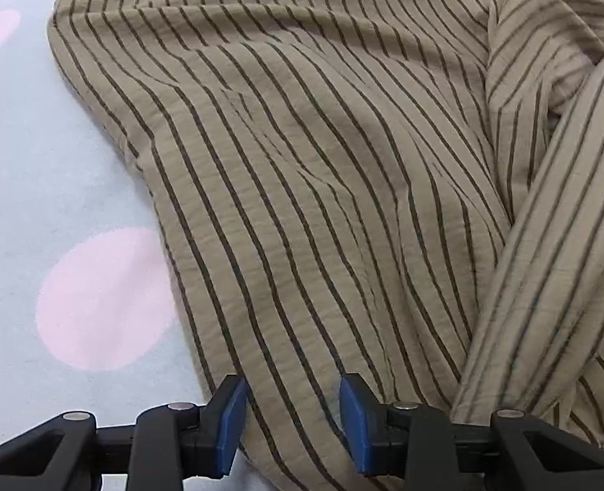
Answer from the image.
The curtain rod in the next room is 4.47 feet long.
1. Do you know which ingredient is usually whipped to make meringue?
Egg whites
2. which one is more distant the surface at x=256, y=223 or the dotted sheet at x=24, y=178
dotted sheet at x=24, y=178
3. Now find how far the shirt at x=345, y=178 is from the dotted sheet at x=24, y=178. Give it in cm. Just the number.
17.2
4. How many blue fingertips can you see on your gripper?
I can see two blue fingertips.
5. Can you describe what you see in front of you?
A rumpled tan-brown cloth item with dark stripes, probably a garment, is spread over a pale surface with pink round spots. My black gripper with blue fingertips is visible along the bottom edge.
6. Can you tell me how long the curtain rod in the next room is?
The curtain rod in the next room is 4.47 feet long.
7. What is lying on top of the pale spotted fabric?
A tan-brown striped cloth item
8. Hey, which is nearer the camera, the surface at x=161, y=32 or the shirt at x=345, y=178?
shirt at x=345, y=178
